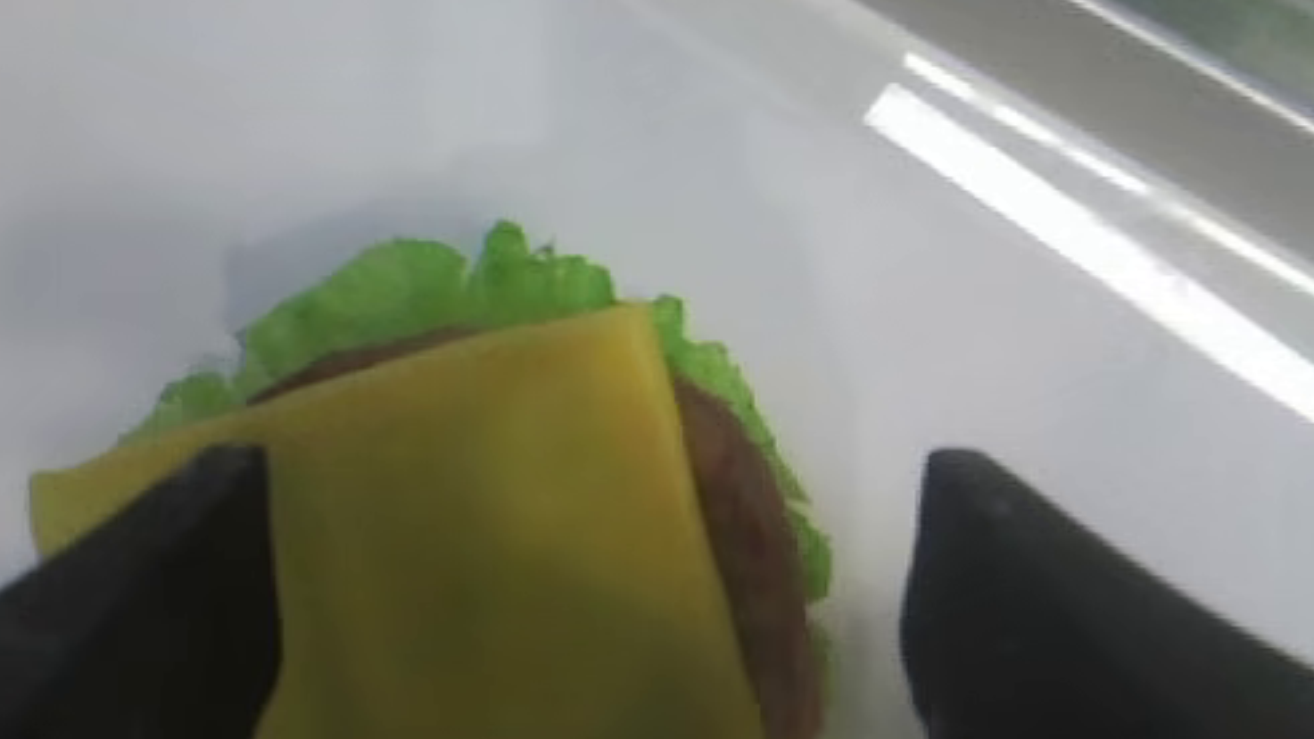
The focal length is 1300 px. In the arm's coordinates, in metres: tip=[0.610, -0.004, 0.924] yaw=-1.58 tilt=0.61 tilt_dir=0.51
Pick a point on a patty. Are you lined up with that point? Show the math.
Patty: pixel (739, 494)
Spot straight below the gripper: (687, 530)
Offset right in the picture ≈ 0.005 m
Offset up in the picture ≈ 0.004 m
Picture right, in the arm's axes = (cos(yaw), sin(yaw)) = (cos(-1.58), sin(-1.58)) = (-0.009, -1.000)
Picture up, in the arm's axes = (-sin(yaw), cos(yaw)) = (1.000, -0.009)
Move = offset right · picture right + offset up · picture up = 0.005 · (-0.009, -1.000) + 0.004 · (1.000, -0.009) = (0.004, -0.005) m
Goal = tip + move = (0.610, -0.004) + (0.004, -0.005) = (0.614, -0.009) m
Length of the move = √(0.004² + (-0.005)²) = 0.006 m
Lined up (within 0.02 m)? 0.006 < 0.02, so yes
